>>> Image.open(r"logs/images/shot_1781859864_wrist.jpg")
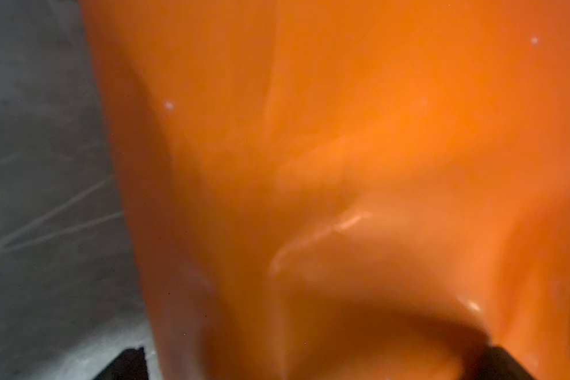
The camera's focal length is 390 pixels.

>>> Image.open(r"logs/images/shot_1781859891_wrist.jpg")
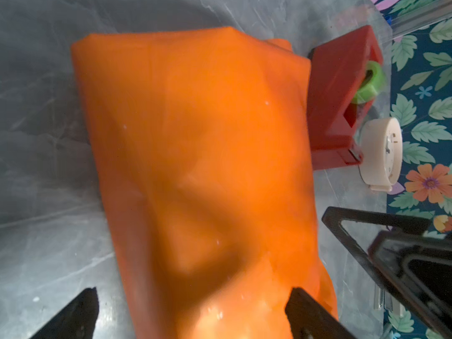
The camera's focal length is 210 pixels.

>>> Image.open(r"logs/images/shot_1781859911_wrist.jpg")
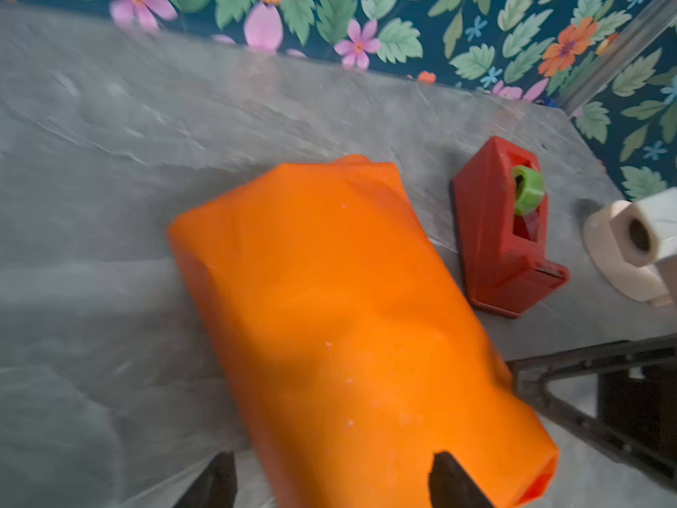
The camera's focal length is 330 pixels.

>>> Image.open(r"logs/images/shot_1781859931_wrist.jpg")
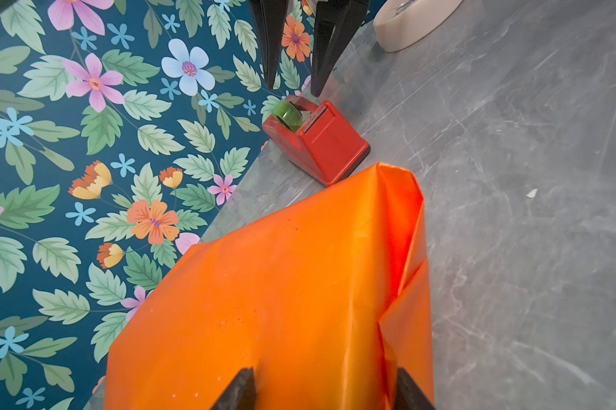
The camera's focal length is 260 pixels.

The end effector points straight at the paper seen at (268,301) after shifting 0.9 in left and 0.5 in up.
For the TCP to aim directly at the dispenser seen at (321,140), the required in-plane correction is 0.0 in left and 2.0 in up.
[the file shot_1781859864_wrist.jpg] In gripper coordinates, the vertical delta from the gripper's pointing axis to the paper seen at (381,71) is 2.7 in up.
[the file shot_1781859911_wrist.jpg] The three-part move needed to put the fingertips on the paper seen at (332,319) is 0.1 in left, 0.2 in up and 2.8 in forward.
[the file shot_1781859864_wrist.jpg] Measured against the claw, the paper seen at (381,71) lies right.
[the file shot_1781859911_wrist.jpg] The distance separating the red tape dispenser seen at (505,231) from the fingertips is 10.3 in.
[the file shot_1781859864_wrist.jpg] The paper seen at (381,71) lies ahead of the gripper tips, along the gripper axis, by 0.2 in.
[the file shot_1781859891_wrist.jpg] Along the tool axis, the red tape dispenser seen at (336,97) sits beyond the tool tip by 7.5 in.
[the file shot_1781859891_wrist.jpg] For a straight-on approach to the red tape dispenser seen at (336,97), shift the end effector 6.4 in right and 2.4 in up.
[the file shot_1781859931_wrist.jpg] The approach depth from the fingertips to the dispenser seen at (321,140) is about 8.1 in.
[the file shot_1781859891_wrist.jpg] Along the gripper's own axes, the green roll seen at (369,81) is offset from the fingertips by 7.8 in right, 3.0 in up and 7.6 in forward.
